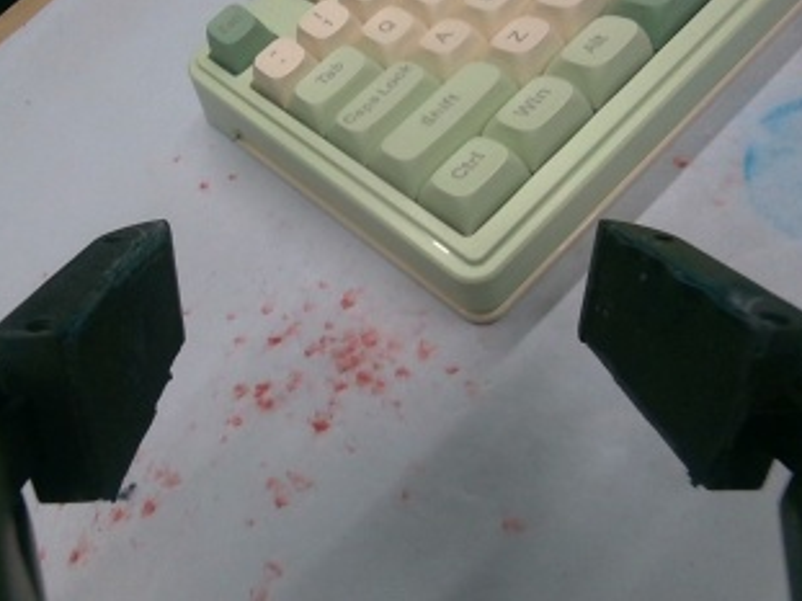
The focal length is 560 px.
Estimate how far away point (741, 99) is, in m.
0.150
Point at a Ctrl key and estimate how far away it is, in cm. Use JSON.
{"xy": [480, 176], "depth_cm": 13.1}
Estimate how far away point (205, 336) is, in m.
0.172
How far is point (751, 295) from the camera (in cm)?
7.5
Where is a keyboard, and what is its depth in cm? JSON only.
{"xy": [460, 107], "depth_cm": 14.2}
